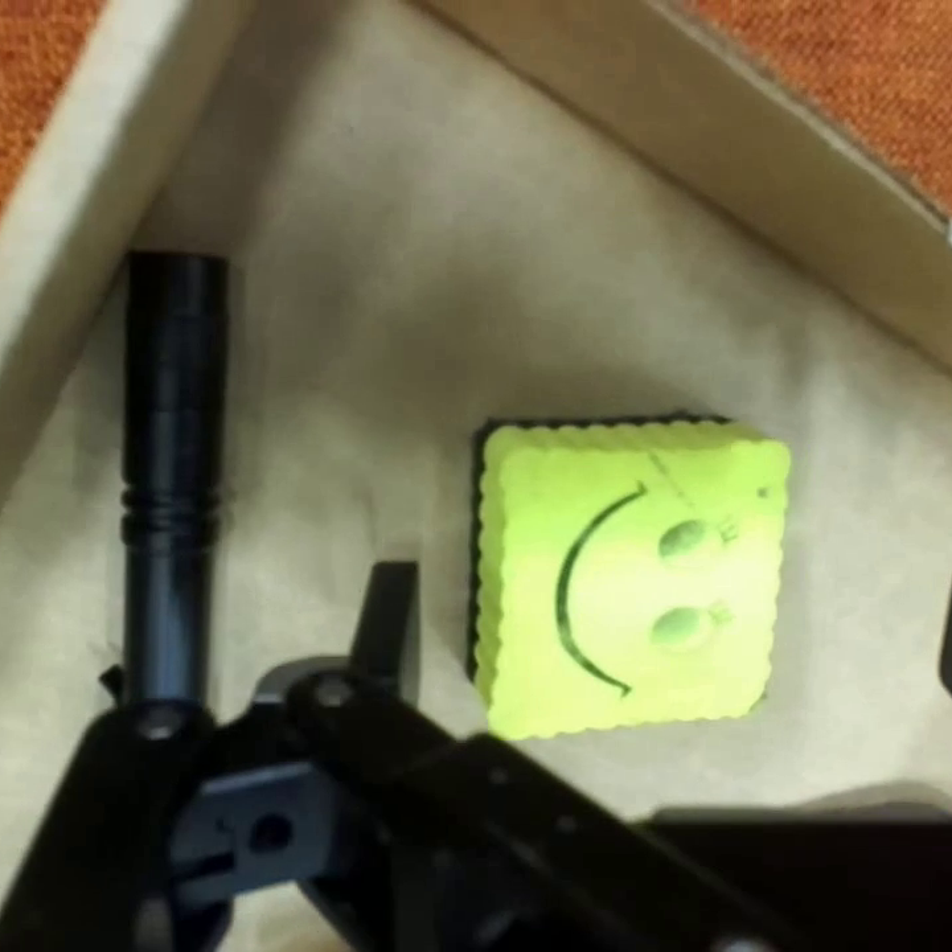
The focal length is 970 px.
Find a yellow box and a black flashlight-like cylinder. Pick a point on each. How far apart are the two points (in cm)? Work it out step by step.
Yellow box: pixel (641, 581), depth ≈ 16.2 cm
Black flashlight-like cylinder: pixel (171, 462), depth ≈ 15.4 cm
Difference across the image ≈ 7.8 cm
Depth difference = 16.2 - 15.4 = 0.8 cm
Straight-line distance = √(difference across the image² + depth difference²) = √(7.8² + 0.8²) = 7.8 cm
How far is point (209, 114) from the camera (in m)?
0.156
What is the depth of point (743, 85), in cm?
11.6
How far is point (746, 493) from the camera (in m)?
0.164
